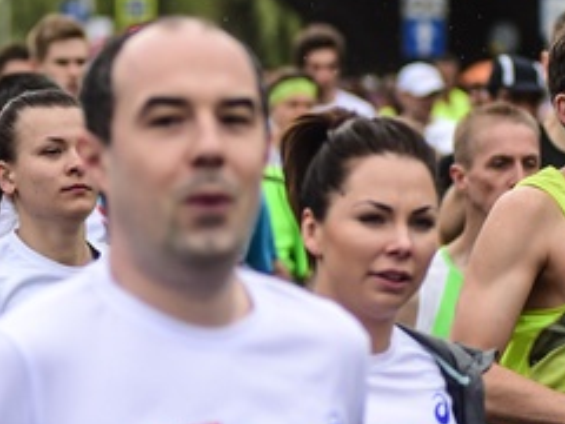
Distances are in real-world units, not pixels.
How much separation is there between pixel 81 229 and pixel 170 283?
280 cm

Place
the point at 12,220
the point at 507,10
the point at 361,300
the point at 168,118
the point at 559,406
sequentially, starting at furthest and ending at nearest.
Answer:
the point at 507,10 > the point at 12,220 > the point at 559,406 > the point at 361,300 > the point at 168,118

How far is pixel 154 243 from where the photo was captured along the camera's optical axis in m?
3.40

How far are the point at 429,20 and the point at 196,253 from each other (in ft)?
71.8

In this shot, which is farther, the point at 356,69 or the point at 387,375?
the point at 356,69

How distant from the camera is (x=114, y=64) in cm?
353

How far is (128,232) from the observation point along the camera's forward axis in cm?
345

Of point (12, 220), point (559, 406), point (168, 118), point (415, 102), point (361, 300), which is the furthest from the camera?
point (415, 102)

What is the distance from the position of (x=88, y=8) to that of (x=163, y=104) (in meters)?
61.8

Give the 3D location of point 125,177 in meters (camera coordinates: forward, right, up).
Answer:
(3.42, -0.20, 0.04)

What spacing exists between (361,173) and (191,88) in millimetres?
1583

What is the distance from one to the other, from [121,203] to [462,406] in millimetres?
1728

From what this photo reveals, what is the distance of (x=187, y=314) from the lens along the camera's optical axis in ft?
11.4

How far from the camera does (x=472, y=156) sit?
25.9 ft

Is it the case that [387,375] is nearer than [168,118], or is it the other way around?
[168,118]

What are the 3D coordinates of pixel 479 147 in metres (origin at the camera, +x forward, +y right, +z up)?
(7.86, 0.57, 0.19)

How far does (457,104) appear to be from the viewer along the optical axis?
19.3 m

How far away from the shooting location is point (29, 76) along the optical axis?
26.0ft

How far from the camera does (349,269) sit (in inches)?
194

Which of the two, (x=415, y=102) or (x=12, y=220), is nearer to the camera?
(x=12, y=220)

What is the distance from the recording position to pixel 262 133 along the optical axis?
351 centimetres

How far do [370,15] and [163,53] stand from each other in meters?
41.8

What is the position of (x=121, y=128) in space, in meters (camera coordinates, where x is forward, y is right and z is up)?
(3.45, -0.20, 0.11)
